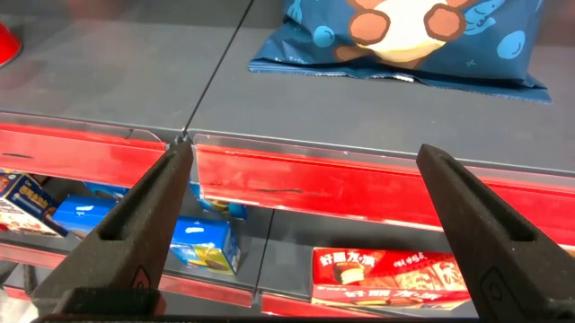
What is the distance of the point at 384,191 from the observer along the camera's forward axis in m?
0.180

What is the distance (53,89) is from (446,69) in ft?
0.966

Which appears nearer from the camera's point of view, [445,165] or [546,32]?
[445,165]

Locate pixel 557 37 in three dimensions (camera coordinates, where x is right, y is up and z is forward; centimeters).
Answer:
(21.9, 10.0, 23.5)

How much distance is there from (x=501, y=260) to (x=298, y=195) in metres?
0.129

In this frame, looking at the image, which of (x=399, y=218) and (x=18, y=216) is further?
(x=18, y=216)

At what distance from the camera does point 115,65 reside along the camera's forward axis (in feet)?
0.802

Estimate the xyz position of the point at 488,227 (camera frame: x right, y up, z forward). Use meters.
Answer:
(0.055, -0.018, 0.079)

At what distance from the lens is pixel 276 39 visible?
0.225 metres

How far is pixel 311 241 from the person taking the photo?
54.1cm

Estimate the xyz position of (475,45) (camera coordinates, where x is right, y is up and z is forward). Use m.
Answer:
(0.113, 0.069, 0.173)

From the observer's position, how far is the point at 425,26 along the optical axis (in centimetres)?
17.1

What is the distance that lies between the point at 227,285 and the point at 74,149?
380mm

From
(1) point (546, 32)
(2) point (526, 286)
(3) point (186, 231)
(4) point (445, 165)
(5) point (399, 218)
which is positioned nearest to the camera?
(2) point (526, 286)

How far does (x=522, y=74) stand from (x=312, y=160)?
0.144 meters

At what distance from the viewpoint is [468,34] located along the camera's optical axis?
0.557 feet

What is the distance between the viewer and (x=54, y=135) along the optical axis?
0.683 ft

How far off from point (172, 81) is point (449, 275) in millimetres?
434

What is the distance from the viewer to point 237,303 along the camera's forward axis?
1.652 ft

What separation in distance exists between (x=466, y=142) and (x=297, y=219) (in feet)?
1.375

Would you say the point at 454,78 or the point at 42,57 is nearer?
the point at 454,78

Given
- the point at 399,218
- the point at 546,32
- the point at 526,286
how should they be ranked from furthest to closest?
1. the point at 546,32
2. the point at 399,218
3. the point at 526,286

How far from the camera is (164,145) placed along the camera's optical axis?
19.7 cm
